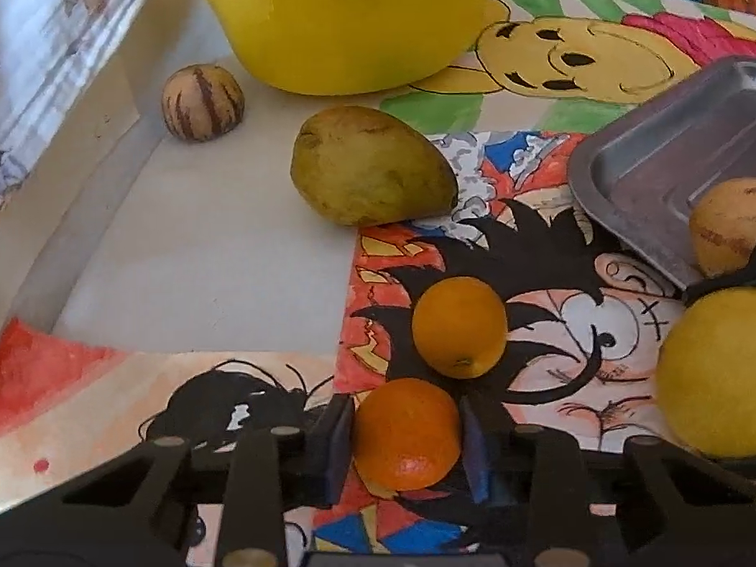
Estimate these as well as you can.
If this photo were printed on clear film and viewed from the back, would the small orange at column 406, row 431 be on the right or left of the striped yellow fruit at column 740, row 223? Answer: Right.
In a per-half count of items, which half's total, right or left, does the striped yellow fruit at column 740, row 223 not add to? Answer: Left.
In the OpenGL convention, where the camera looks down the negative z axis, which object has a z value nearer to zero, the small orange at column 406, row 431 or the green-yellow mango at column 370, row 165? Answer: The small orange.
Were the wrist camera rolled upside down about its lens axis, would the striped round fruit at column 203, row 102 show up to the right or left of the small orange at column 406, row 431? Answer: Right.
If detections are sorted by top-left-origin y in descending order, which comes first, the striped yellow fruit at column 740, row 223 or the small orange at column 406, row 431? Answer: The small orange.
